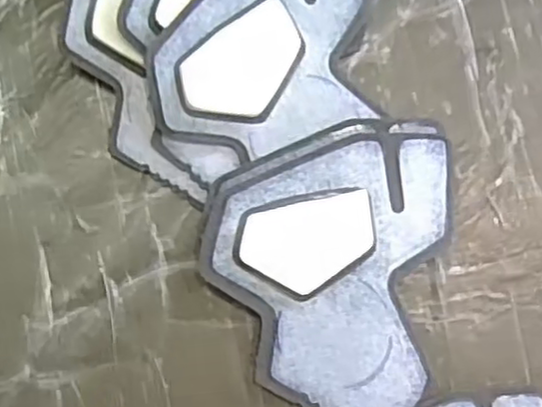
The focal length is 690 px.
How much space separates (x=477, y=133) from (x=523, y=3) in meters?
0.06

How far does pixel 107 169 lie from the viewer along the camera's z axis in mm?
308

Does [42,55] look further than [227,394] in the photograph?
Yes

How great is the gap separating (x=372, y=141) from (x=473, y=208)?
0.05 metres

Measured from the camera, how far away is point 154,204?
0.30 meters

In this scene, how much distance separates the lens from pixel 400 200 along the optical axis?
29.1 cm

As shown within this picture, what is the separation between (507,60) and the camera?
0.31m

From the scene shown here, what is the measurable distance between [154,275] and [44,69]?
0.11 m

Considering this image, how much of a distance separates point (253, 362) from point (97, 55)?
0.15m

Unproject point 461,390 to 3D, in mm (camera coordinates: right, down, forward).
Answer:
(76, 76, 283)

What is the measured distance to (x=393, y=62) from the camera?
1.008ft

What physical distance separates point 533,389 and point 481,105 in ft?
0.39

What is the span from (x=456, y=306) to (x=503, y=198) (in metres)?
0.05

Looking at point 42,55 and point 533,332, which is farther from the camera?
point 42,55

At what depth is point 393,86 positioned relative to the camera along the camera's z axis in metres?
0.30

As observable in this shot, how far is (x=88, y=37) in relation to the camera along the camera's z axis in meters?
0.30

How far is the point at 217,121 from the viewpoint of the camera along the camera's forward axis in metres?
0.30

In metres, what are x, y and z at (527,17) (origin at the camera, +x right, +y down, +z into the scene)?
(0.106, -0.077, 0.308)

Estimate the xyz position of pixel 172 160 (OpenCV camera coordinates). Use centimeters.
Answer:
(-4.3, -1.9, 30.0)

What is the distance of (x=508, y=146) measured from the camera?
0.30m
